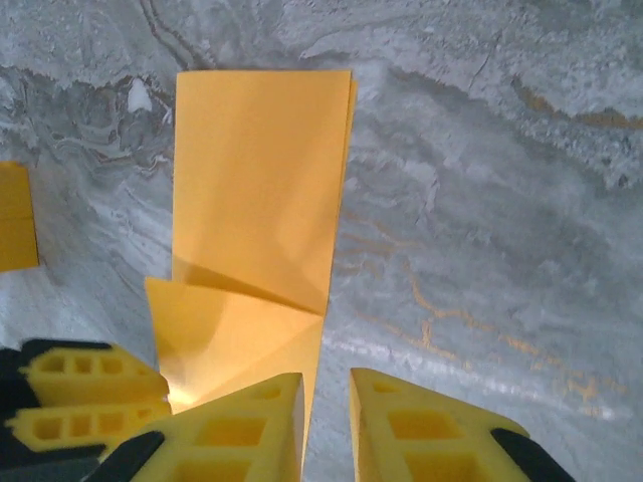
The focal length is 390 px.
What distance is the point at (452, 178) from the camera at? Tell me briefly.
Approximately 133 millimeters.

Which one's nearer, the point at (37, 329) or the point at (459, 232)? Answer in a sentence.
The nearer one is the point at (459, 232).

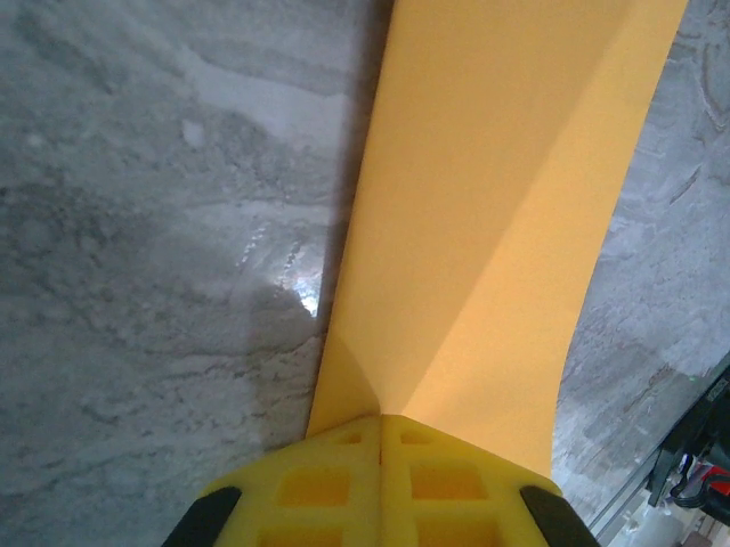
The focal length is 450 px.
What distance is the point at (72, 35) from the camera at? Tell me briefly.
Approximately 41 millimeters.

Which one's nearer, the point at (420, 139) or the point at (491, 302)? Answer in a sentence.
The nearer one is the point at (420, 139).

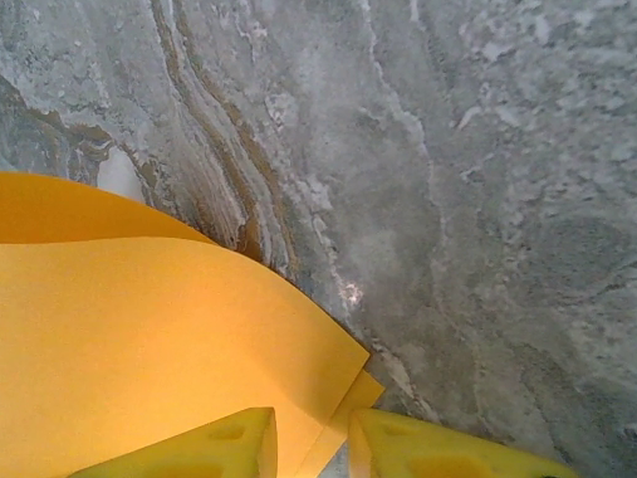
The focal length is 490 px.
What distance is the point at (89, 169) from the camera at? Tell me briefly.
Approximately 122 millimeters.

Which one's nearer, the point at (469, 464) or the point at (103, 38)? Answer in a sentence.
The nearer one is the point at (469, 464).

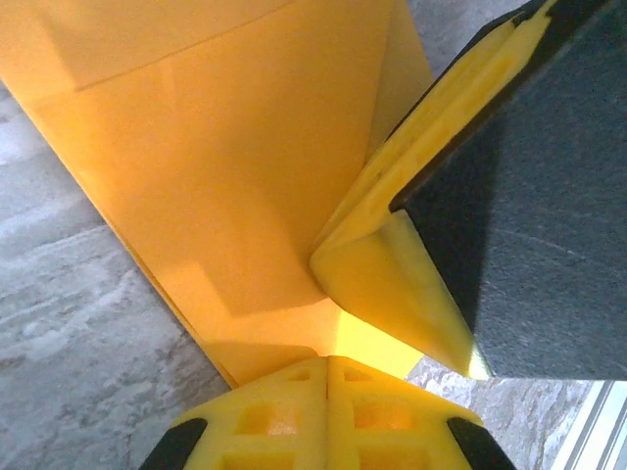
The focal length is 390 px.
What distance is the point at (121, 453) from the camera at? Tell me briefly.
Approximately 71 millimeters.

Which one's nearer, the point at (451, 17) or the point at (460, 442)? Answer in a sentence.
The nearer one is the point at (460, 442).

